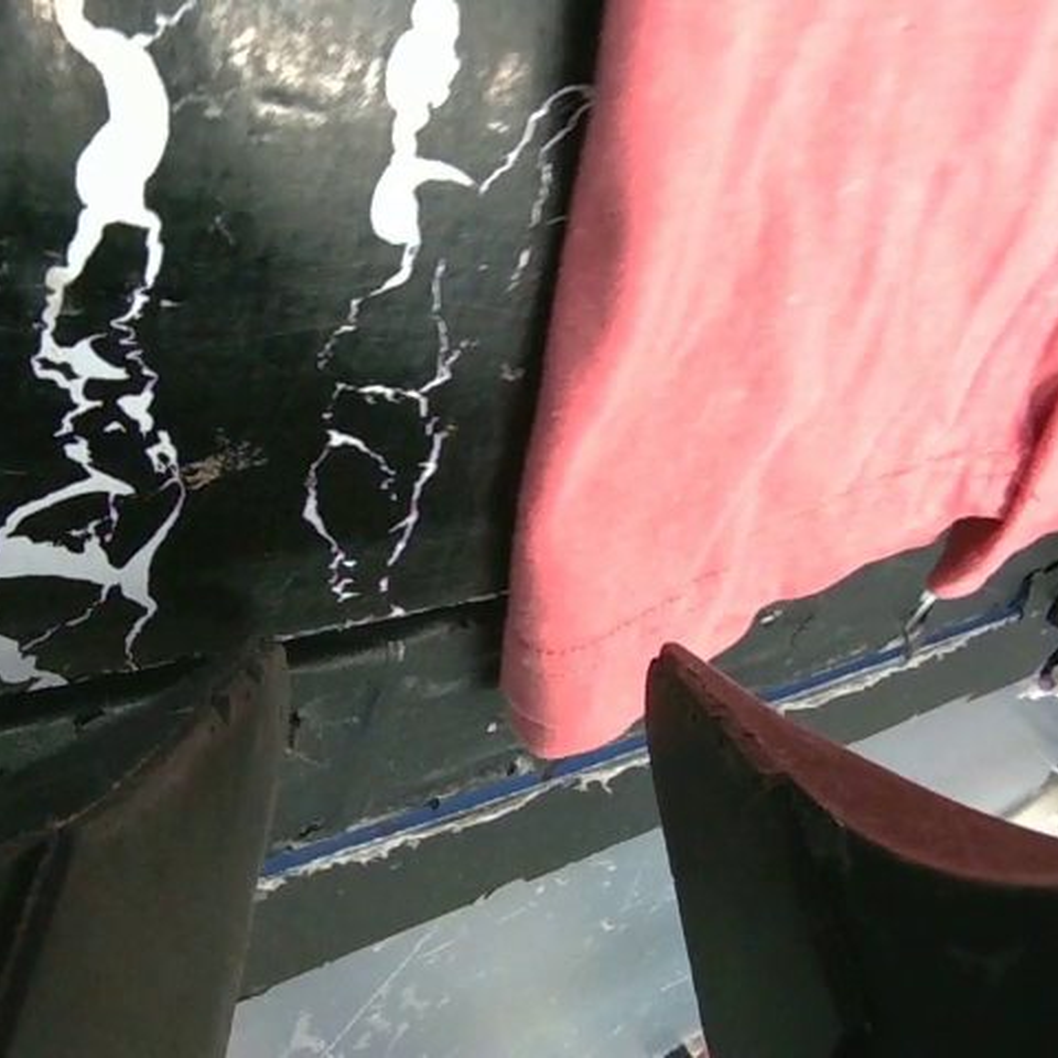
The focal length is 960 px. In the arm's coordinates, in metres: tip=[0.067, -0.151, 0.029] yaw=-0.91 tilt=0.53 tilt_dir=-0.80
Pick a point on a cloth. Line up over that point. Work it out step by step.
Cloth: at (957, 225)
Going straight down, the gripper lands at: (401, 566)
Gap right in the picture ≈ 0.113 m
Gap up in the picture ≈ 0.035 m
Picture right, in the arm's axes = (cos(yaw), sin(yaw)) = (cos(-0.91), sin(-0.91)) = (0.614, -0.790)
Picture up, in the arm's axes = (-sin(yaw), cos(yaw)) = (0.790, 0.614)
Move = gap right * picture right + gap up * picture up = 0.113 * (0.614, -0.790) + 0.035 * (0.790, 0.614) = (0.097, -0.068) m
Goal = tip + move = (0.067, -0.151) + (0.097, -0.068) = (0.164, -0.219) m
Distance to move = sqrt(0.097^2 + (-0.068)^2) = 0.118 m
Lined up already (within 0.02 m)? 0.118 >= 0.02, so no
